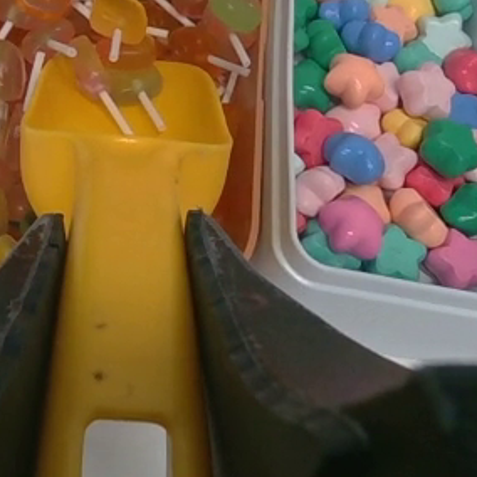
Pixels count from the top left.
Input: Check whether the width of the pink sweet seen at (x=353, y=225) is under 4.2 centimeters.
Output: Yes.
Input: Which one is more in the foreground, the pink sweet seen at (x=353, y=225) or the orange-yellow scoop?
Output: The orange-yellow scoop.
